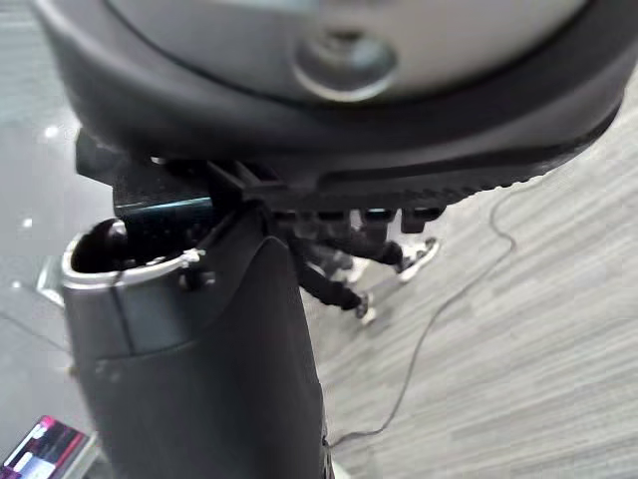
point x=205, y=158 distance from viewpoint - 60 mm
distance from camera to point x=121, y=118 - 54 mm
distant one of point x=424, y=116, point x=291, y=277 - point x=291, y=277
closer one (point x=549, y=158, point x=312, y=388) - point x=549, y=158
